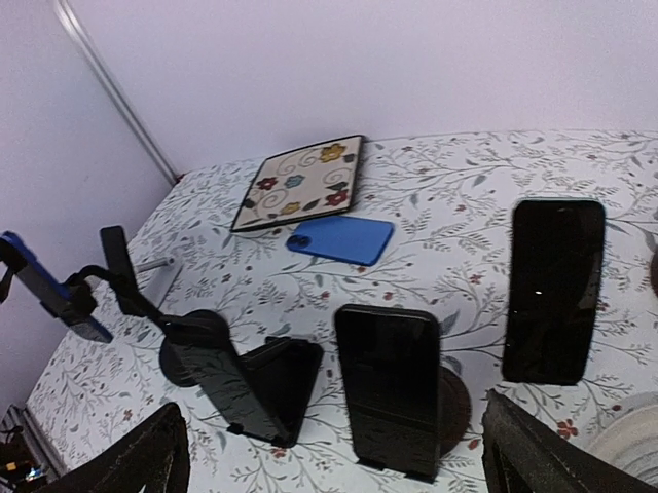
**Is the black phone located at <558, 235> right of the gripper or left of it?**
right

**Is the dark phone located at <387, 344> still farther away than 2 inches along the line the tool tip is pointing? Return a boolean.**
true

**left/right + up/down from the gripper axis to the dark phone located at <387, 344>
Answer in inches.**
1.3 inches right / 2.2 inches down

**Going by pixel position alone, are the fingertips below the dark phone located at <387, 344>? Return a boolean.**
true

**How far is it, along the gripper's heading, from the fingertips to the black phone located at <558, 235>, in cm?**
12.3 centimeters

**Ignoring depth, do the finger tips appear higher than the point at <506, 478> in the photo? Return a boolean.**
true

